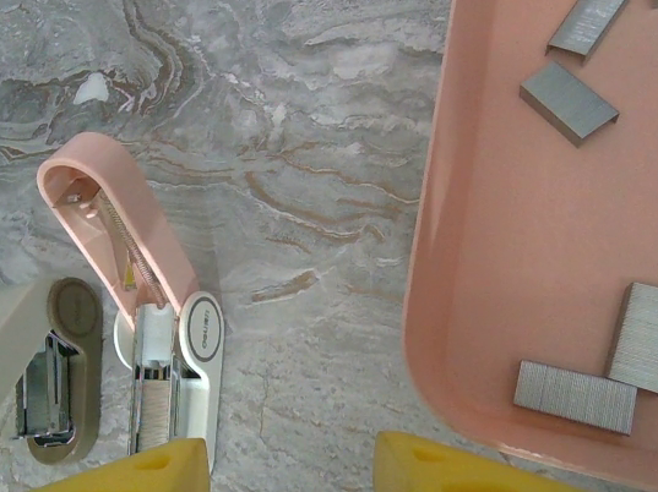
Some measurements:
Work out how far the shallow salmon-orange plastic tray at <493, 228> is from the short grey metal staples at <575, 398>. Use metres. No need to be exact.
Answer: around 0.05m
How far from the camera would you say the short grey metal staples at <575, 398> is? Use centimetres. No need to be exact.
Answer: around 12cm
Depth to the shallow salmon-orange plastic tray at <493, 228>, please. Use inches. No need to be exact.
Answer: around 6in
